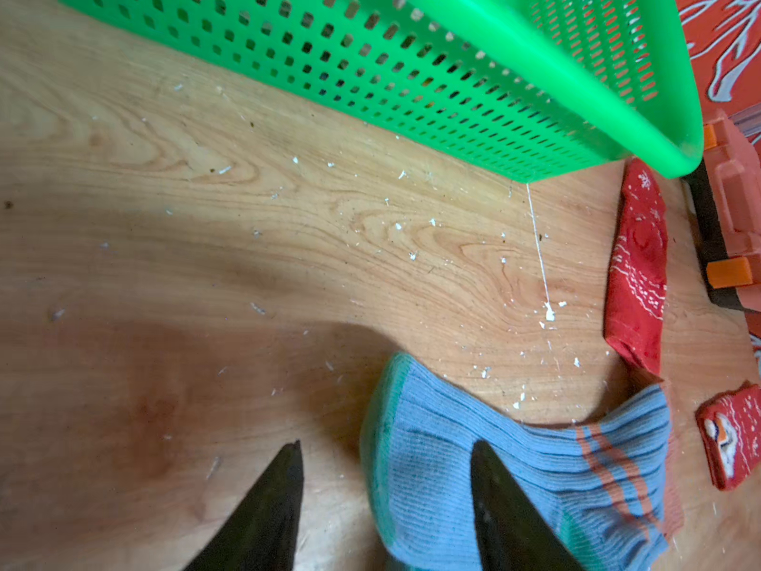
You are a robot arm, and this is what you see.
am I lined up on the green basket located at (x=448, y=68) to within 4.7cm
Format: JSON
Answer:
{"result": false}
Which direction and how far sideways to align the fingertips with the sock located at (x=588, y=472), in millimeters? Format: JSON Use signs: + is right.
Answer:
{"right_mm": 136}
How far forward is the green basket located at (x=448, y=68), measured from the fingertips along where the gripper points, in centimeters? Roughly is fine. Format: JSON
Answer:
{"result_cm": 9}
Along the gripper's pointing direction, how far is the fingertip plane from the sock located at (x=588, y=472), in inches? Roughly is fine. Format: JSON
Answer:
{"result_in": 3}
